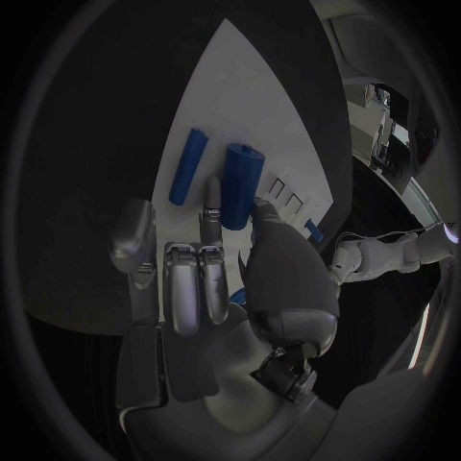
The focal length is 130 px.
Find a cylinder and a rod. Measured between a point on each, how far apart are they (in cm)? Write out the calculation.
Cylinder: at (241, 182), depth ≈ 10.3 cm
Rod: at (188, 164), depth ≈ 8.8 cm
Offset across the image ≈ 4.1 cm
Depth offset = 10.3 - 8.8 = 1.5 cm
Distance = sqrt(offset across the image^2 + depth offset^2) = sqrt(4.1^2 + 1.5^2) = 4.4 cm
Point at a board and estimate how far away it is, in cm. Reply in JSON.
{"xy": [230, 86], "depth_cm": 7.9}
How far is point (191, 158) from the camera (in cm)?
8.6
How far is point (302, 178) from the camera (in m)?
0.18
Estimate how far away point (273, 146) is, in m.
0.13
